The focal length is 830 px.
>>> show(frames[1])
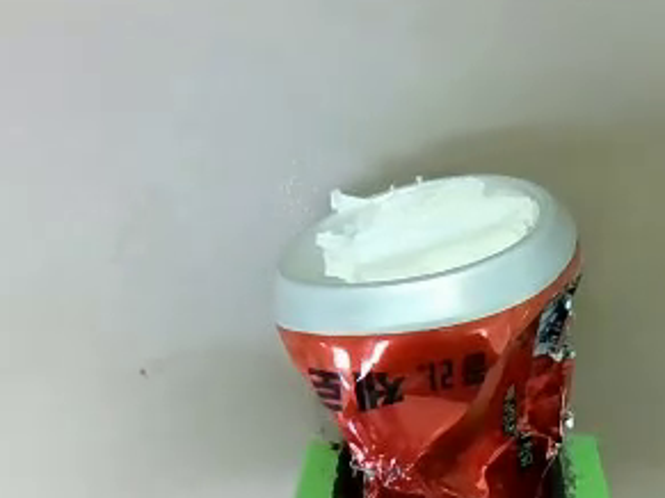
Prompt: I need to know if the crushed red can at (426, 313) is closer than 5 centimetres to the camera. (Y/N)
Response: N

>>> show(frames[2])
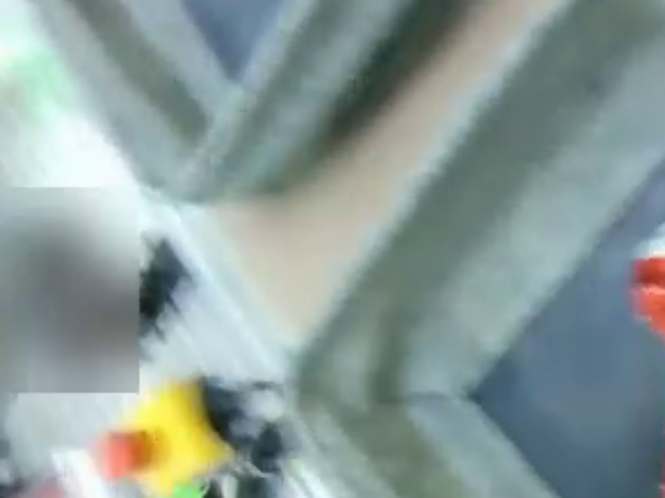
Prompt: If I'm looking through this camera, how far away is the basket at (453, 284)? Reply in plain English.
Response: About 35 centimetres.

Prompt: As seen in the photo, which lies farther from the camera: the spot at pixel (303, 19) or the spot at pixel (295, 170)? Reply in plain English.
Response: The spot at pixel (295, 170) is farther.

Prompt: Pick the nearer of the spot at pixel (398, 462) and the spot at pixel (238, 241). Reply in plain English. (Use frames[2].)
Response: The spot at pixel (398, 462), I think.

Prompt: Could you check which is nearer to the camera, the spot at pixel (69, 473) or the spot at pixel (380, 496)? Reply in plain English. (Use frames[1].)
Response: That would be the spot at pixel (380, 496).

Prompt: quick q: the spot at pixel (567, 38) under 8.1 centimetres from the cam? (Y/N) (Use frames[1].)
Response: N

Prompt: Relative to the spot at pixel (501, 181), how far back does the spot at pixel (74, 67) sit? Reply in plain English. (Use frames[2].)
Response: 10 centimetres, approximately.

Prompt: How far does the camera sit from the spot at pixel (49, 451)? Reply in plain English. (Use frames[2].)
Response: Maybe 83 centimetres.

